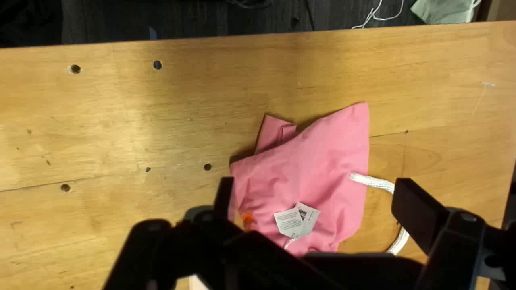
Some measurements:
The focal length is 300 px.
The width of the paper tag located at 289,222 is 3.2 cm.
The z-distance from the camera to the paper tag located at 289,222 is 37.0 cm.
